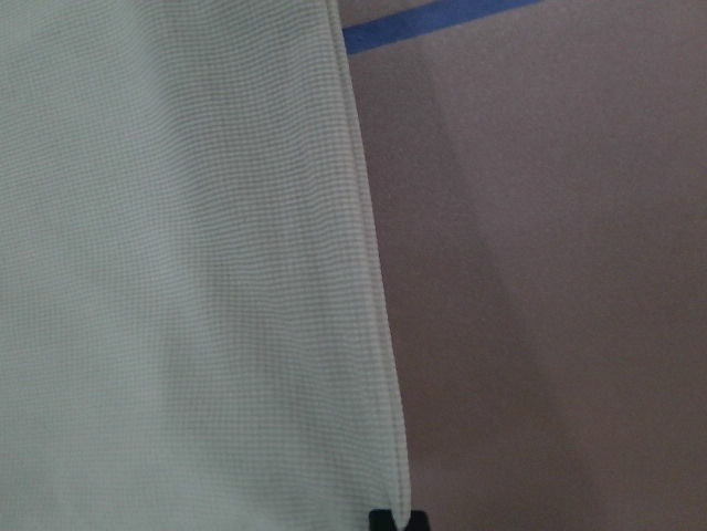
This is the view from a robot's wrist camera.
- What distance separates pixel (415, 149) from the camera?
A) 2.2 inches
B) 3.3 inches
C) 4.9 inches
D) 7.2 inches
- D
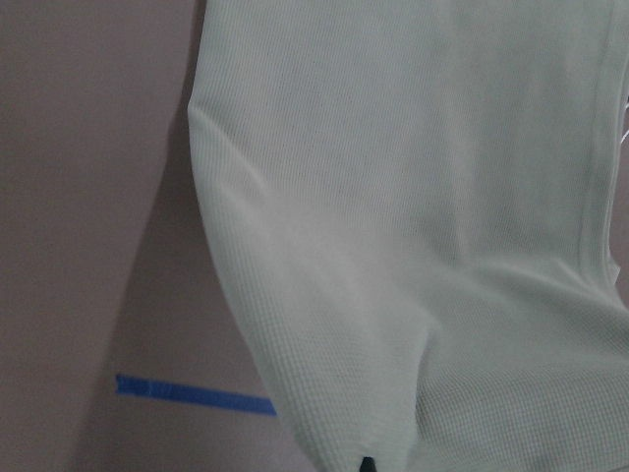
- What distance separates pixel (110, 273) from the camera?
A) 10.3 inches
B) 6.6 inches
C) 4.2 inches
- A
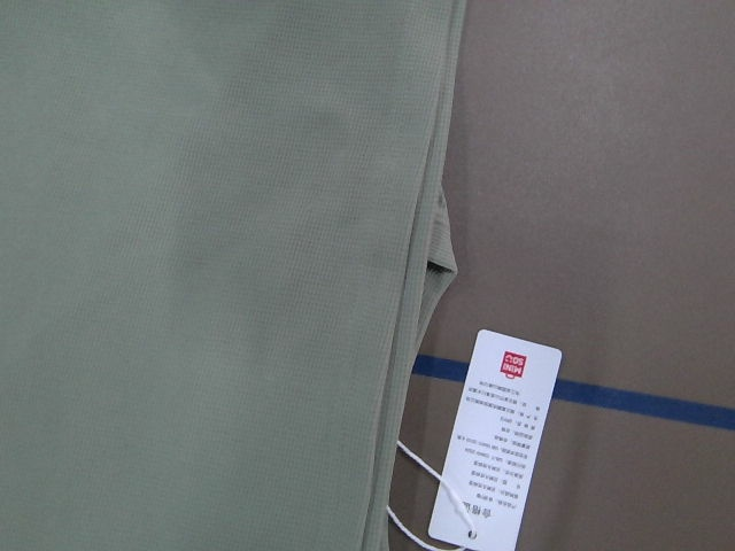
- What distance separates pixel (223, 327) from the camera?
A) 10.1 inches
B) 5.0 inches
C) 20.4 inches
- A
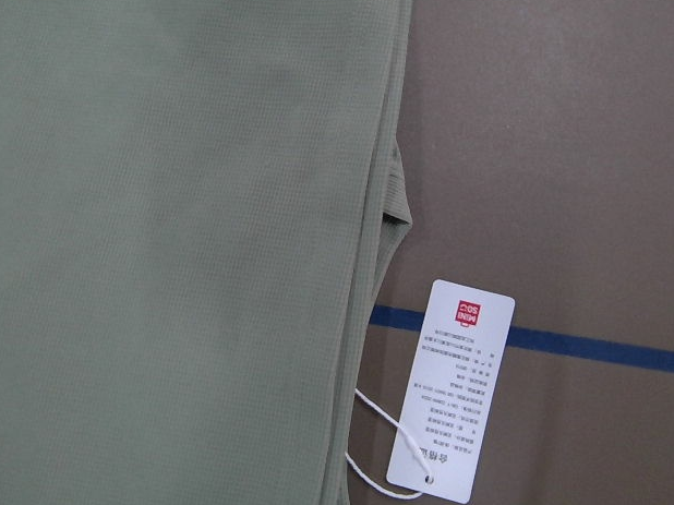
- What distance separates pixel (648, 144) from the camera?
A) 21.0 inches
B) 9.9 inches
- B
